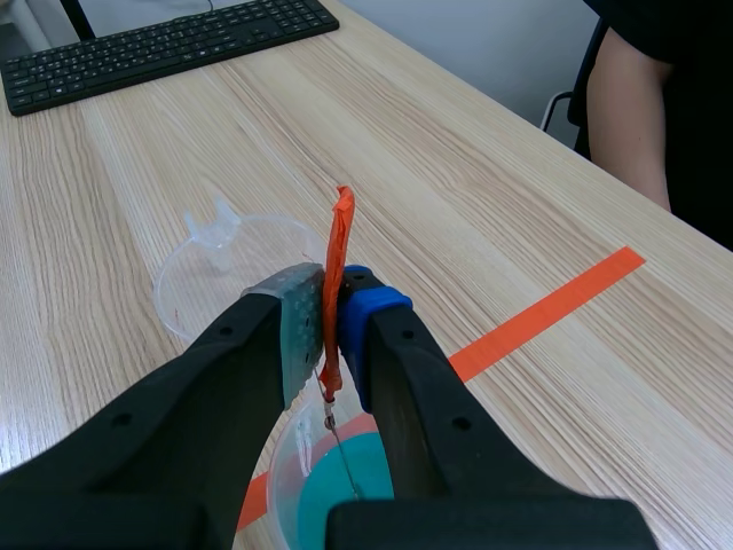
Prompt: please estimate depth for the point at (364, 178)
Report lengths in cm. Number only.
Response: 42.5

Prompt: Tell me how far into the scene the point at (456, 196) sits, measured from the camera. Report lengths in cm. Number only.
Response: 40.6

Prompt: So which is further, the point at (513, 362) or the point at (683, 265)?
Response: point at (683, 265)

